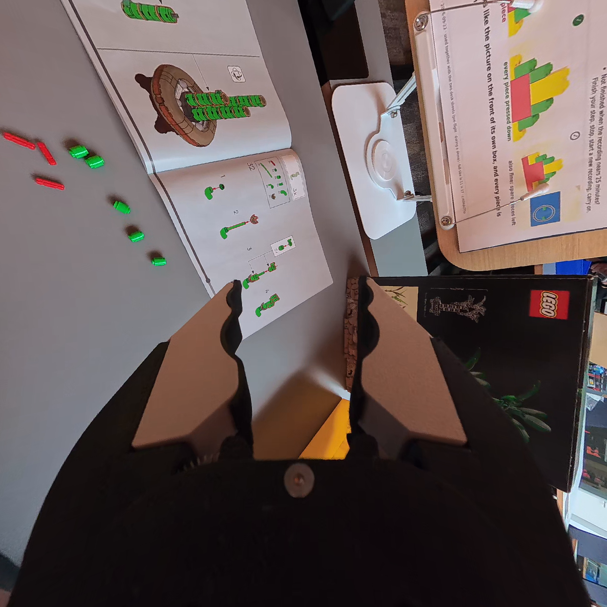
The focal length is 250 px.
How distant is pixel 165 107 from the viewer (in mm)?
239

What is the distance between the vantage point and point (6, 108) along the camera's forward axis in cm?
18.5

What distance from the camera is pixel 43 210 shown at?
201 millimetres

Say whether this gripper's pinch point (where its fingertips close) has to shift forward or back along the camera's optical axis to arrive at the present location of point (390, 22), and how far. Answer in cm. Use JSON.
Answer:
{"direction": "forward", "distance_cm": 131.1}

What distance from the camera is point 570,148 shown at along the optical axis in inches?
9.62

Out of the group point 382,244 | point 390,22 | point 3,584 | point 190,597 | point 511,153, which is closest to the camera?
point 190,597

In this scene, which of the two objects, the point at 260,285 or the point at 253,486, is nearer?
the point at 253,486

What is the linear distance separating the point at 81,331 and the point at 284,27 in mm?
407

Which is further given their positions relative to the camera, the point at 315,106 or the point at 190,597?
the point at 315,106

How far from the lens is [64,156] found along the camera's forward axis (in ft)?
0.674

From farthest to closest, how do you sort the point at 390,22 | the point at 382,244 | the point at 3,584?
the point at 390,22 → the point at 382,244 → the point at 3,584

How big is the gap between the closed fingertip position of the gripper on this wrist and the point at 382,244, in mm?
349

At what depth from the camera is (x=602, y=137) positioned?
0.232m

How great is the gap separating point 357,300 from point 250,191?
21.6 centimetres

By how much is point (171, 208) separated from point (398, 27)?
2.100 m

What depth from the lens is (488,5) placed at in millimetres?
228

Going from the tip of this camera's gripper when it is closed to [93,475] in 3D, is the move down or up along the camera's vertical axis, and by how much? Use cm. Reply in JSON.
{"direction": "down", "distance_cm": 5.0}

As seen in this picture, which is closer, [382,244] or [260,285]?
[260,285]

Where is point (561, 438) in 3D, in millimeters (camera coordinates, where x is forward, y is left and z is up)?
(225, -228, -120)

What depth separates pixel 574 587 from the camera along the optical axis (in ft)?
0.135

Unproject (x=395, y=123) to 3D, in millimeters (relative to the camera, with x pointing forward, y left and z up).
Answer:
(442, -161, 313)

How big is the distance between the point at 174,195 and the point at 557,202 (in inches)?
15.41

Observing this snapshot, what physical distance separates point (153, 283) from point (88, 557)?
0.245 m

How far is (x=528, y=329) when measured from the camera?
238 millimetres

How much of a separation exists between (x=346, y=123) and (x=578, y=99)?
251mm

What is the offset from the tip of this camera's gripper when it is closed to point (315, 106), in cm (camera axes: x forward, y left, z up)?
(19.4, -1.9, 25.6)

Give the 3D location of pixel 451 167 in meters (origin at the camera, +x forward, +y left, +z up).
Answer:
(0.289, -0.168, 0.155)
